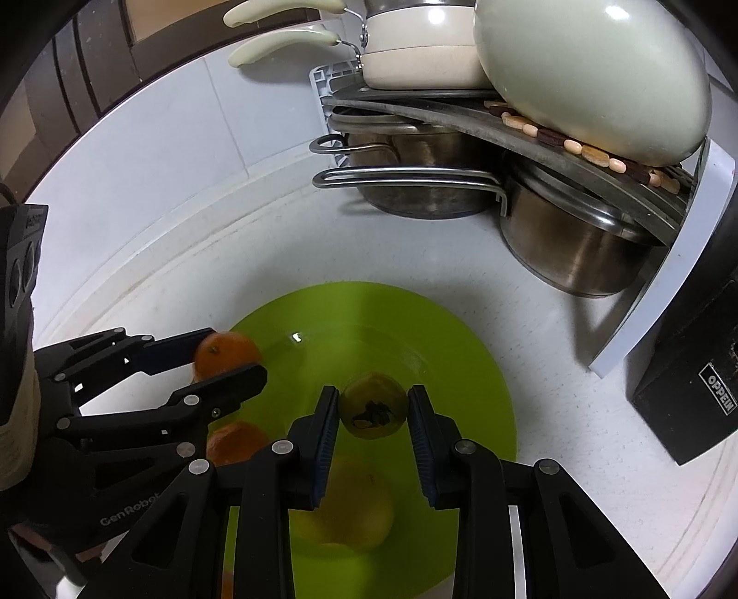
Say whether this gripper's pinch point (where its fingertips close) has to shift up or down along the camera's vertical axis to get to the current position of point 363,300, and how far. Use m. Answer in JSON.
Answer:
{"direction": "up", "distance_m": 0.048}

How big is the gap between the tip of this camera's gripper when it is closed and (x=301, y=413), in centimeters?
7.1

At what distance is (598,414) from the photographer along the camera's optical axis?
0.139 meters

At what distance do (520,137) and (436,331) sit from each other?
130mm

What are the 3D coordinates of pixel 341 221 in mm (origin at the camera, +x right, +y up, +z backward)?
(-36, 106, -306)

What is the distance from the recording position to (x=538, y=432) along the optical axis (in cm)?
14.4

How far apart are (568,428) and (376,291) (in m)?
0.166

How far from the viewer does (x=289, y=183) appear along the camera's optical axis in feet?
1.195

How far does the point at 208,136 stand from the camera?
0.268 m

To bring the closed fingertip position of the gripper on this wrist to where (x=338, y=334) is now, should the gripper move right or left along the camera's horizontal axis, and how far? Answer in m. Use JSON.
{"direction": "left", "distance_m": 0.026}

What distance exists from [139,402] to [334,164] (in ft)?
1.261

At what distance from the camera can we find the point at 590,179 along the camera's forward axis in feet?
0.301

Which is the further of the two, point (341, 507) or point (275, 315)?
point (275, 315)

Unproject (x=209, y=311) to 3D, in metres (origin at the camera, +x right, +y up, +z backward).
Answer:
(-0.166, 0.005, -0.255)

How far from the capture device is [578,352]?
0.169m

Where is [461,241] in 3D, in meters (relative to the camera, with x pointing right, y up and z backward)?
(0.085, 0.072, -0.256)

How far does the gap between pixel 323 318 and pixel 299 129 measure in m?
0.295

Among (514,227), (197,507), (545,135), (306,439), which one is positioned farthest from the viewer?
(514,227)

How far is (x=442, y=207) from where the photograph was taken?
0.266 m

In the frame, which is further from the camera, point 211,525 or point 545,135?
point 545,135

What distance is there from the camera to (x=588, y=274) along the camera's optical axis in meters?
0.177

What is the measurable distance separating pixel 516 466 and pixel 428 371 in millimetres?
103

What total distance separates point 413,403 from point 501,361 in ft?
0.335

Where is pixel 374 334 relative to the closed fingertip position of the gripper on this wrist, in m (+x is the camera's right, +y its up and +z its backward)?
(0.000, 0.024, -0.068)

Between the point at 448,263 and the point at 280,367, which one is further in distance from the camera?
the point at 448,263

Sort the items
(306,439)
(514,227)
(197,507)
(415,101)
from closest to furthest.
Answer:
(197,507)
(306,439)
(415,101)
(514,227)

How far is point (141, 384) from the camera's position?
0.213 metres
